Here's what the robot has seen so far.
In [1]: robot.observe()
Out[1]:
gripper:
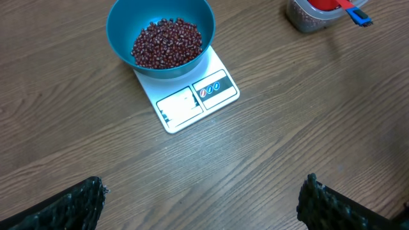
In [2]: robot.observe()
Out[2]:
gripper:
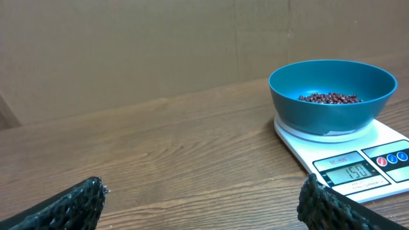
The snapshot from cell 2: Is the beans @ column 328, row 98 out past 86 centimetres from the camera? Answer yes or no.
no

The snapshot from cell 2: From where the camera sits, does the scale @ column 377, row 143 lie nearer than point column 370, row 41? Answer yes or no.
yes

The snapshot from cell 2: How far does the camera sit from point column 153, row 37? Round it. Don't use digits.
fifty-four centimetres

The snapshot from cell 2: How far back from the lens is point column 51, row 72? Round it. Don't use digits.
fifty-five centimetres

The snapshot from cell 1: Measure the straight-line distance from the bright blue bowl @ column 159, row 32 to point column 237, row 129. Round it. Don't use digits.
twenty-two centimetres

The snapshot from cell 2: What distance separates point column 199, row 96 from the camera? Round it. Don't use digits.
fifty-eight centimetres

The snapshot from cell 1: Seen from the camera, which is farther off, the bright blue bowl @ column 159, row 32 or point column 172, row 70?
the bright blue bowl @ column 159, row 32

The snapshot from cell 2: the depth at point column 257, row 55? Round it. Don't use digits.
fifty-nine centimetres

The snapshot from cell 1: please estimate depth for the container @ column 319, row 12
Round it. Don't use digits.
thirty-eight centimetres

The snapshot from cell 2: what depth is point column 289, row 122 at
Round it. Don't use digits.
thirty-two centimetres

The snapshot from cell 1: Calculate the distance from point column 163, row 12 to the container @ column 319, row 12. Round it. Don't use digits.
twenty-nine centimetres

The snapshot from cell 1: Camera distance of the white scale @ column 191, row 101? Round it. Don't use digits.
thirty-seven centimetres

